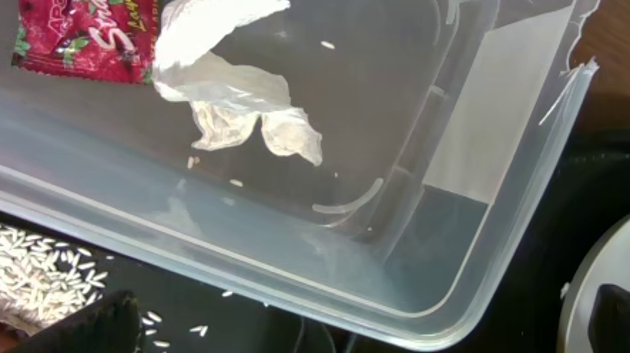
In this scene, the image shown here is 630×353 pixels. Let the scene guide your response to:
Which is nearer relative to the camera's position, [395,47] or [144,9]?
[144,9]

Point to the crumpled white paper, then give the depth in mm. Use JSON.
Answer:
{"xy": [194, 29], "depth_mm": 188}

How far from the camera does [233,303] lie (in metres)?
0.240

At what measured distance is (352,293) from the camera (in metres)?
0.155

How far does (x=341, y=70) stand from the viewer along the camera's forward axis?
9.32 inches

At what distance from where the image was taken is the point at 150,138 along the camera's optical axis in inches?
8.93

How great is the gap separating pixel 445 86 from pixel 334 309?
147 mm

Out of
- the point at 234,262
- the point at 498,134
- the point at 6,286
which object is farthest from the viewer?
the point at 6,286

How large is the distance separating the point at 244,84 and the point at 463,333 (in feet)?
0.424

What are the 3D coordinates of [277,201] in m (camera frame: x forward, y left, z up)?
(0.236, 0.018, -0.012)

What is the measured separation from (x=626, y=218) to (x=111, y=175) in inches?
10.55

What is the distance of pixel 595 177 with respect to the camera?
26.0 centimetres

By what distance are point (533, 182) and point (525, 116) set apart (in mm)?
29

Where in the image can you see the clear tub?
(512,106)

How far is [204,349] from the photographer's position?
24.0 centimetres

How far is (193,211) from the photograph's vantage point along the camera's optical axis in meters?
0.199

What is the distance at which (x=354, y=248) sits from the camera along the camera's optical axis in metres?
0.238

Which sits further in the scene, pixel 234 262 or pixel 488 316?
pixel 488 316

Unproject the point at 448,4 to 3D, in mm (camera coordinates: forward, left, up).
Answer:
(240, -72, 93)
